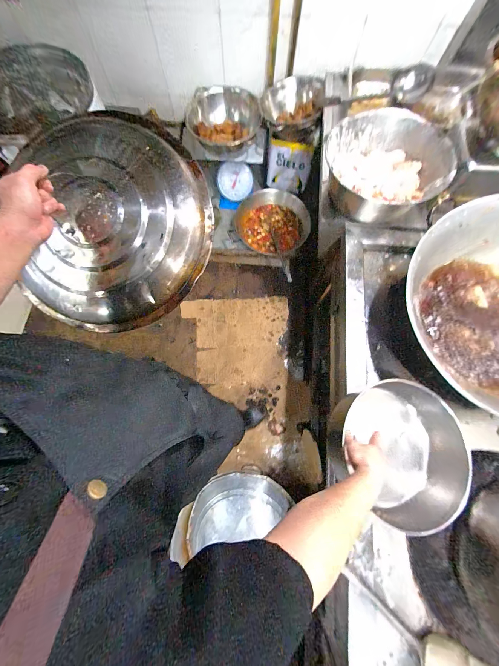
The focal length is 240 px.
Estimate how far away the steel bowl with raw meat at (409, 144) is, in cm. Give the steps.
Edge pixels: (324, 160), (457, 160)
Real size ~ 43.4 cm
Apparent size = 457 - 324 = 133 px
Depth = focal length * real size / apparent size = 240 * 43.4 / 133 = 78.3 cm
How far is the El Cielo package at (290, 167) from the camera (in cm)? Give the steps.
Edge pixels: (294, 142), (285, 191)
Real size ~ 27.5 cm
Apparent size = sqrt((294 - 285)**2 + (191 - 142)**2) = 50 px
Depth = focal length * real size / apparent size = 240 * 27.5 / 50 = 132.0 cm
